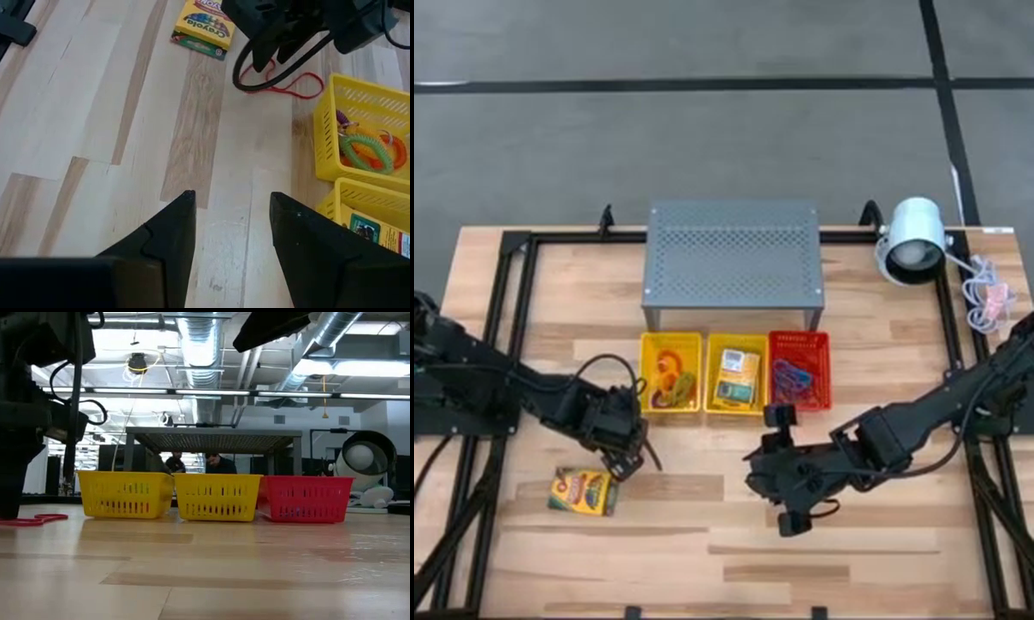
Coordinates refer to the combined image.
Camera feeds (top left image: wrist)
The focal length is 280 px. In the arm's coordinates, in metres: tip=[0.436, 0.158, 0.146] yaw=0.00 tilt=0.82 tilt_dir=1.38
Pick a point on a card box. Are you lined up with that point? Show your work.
Card box: pixel (385, 237)
Where the gripper would land, going straight down: (183, 249)
Offset right in the image ≈ 0.194 m
Offset up in the image ≈ 0.012 m
Image right, in the arm's axes = (cos(yaw), sin(yaw)) = (cos(0.00), sin(0.00)) = (1.000, 0.000)
Image up, in the arm's axes = (-sin(yaw), cos(yaw)) = (0.000, 1.000)
Move = offset right · image right + offset up · image up = 0.194 · (1.000, 0.000) + 0.012 · (0.000, 1.000) = (0.194, 0.012) m
Goal = tip + move = (0.436, 0.158) + (0.194, 0.012) = (0.630, 0.170) m
Length of the move = √(0.194² + 0.012²) = 0.194 m
Lined up (within 0.02 m)? 0.194 ≥ 0.02, so no
